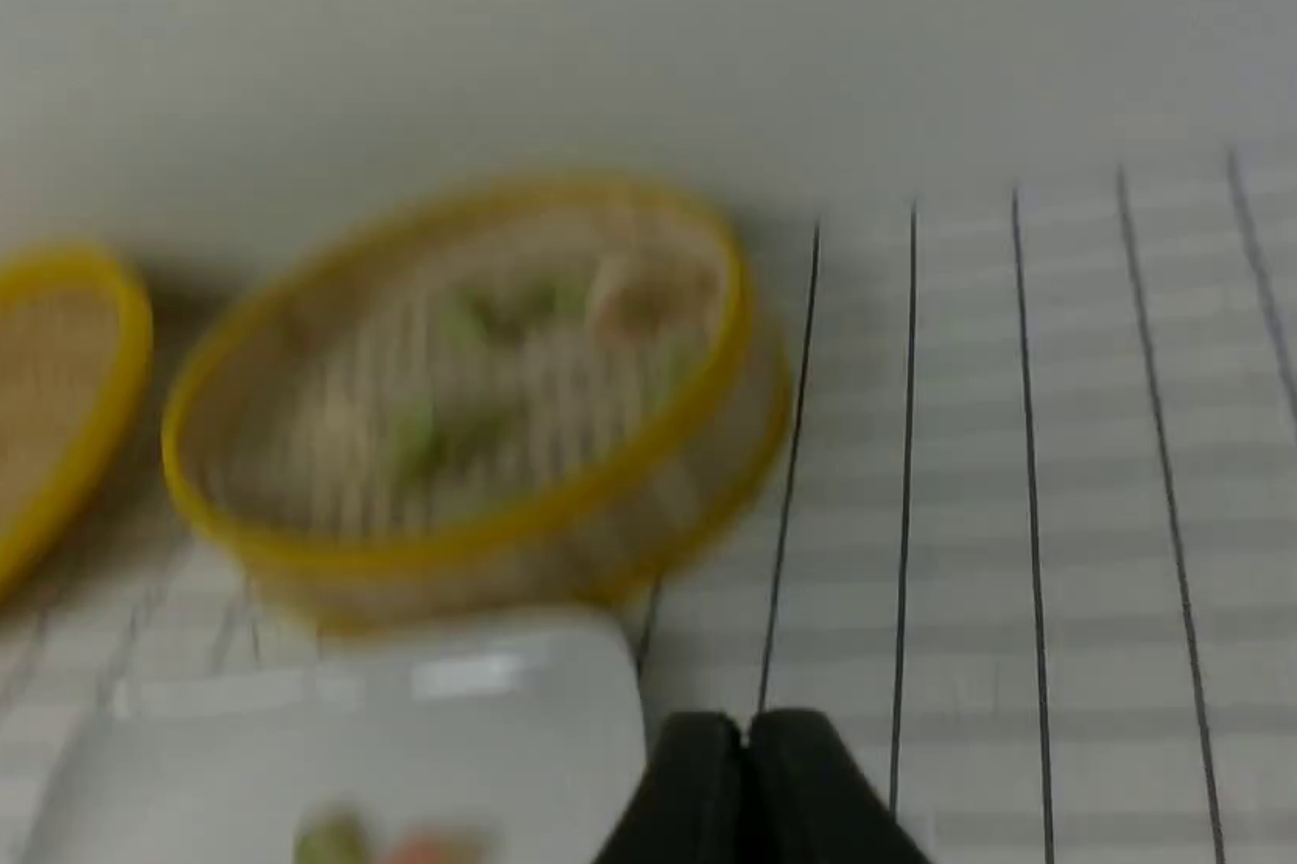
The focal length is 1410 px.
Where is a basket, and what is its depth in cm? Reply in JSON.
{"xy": [377, 559], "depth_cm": 50.3}
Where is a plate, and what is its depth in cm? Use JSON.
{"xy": [467, 726], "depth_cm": 49.6}
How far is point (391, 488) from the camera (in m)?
0.570
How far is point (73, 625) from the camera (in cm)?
61.2
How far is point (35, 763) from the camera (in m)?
0.556
